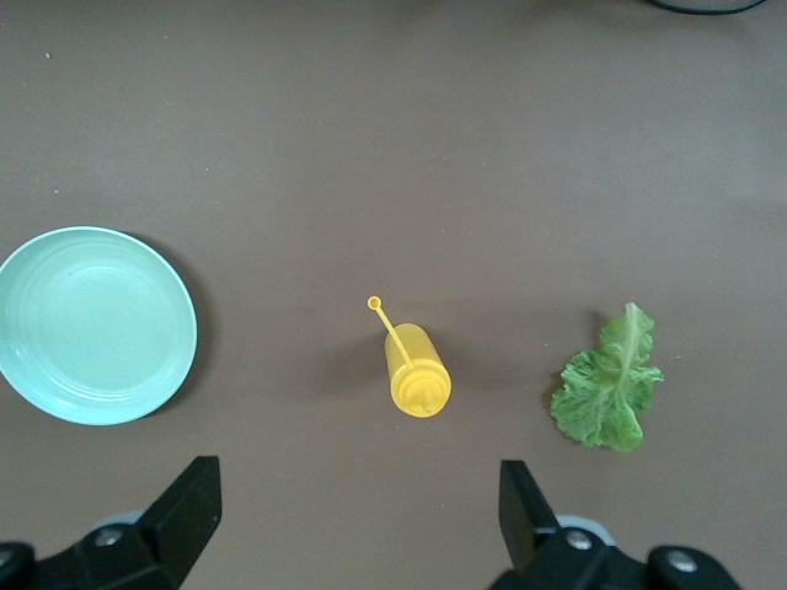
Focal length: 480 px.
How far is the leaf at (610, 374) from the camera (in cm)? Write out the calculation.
Real size ≈ 10.3 cm
Opposite edges: (569, 360), (653, 389)
Size in pixels = √((653 - 569)² + (389 - 360)²) = 89 px
Distance = focal length × real size / size in pixels = 480 × 10.3 / 89 = 55.6 cm
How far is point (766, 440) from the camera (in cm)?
55.5
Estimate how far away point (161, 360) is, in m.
0.490
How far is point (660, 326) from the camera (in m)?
0.526
